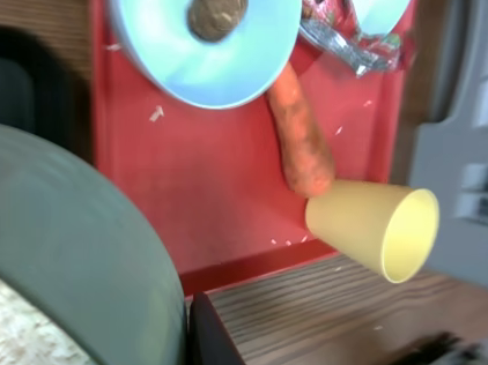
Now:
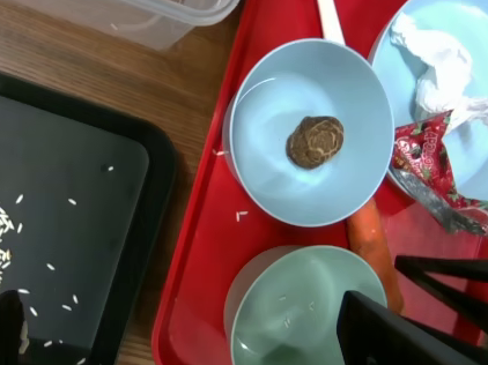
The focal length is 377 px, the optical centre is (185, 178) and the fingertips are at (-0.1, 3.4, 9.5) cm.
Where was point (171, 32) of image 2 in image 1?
out of view
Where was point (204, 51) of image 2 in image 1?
out of view
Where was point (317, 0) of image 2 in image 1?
out of view
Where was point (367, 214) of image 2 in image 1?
[285, 76]
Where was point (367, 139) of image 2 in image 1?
out of view
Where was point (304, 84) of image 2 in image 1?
out of view
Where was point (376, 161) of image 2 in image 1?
[286, 15]
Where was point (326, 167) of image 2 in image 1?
[235, 35]
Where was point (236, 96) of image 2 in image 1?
out of view
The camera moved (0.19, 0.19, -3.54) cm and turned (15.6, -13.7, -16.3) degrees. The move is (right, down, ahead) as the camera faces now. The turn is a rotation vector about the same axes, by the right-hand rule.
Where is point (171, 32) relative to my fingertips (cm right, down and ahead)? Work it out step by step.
In image 1: out of view, so can't triangulate
Depth by eye ≈ 20.9 cm
Right of the camera = (x − centre x) × depth ÷ focal length = (171 − 185) × 20.9 ÷ 377 = -0.8 cm
Down from the camera = (y − centre y) × depth ÷ focal length = (32 − 178) × 20.9 ÷ 377 = -8.1 cm
From the fingertips = (right, down, depth) − fingertips = (-0.8, -8.1, 20.9) − (-0.1, 3.4, 9.5) = (-0.7, -11.5, 11.4) cm
Would closing now pinch that exact spot? no
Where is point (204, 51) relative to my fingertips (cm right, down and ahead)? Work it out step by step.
In image 1: out of view, so can't triangulate
Depth by eye ≈ 26.6 cm
Right of the camera = (x − centre x) × depth ÷ focal length = (204 − 185) × 26.6 ÷ 377 = 1.3 cm
Down from the camera = (y − centre y) × depth ÷ focal length = (51 − 178) × 26.6 ÷ 377 = -9.0 cm
From the fingertips = (right, down, depth) − fingertips = (1.3, -9.0, 26.6) − (-0.1, 3.4, 9.5) = (1.4, -12.4, 17.1) cm
Would closing now pinch that exact spot? no
